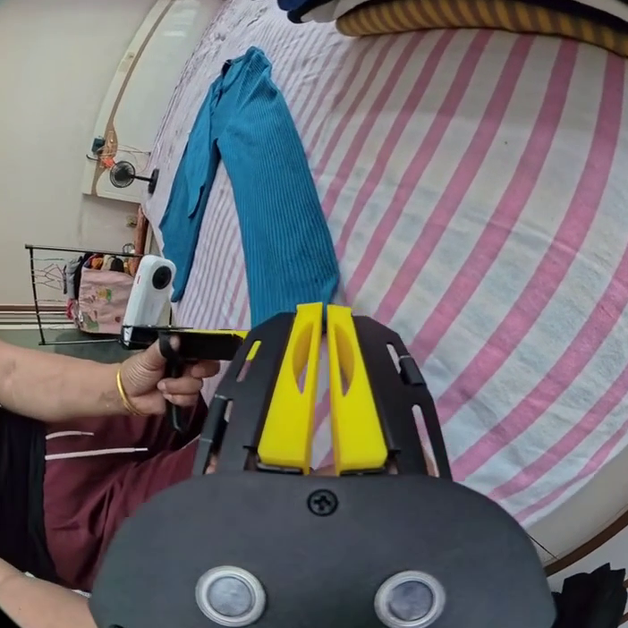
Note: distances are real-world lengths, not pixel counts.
**Distance, the spot at pixel (153, 390) to the spot at pixel (413, 346)?**
~29.0 centimeters

**Distance, the spot at pixel (183, 102) to the spot at pixel (385, 426)?**
~176.0 centimeters

**Distance, the spot at pixel (550, 288) to the spot at pixel (310, 189)?**
~22.1 centimeters

**Where along the depth axis is the spot at pixel (153, 390), counting from the camera?**
~26.2 centimeters

**Of the spot at pixel (413, 346) and the spot at pixel (139, 241), which has the smaller depth?**
the spot at pixel (413, 346)

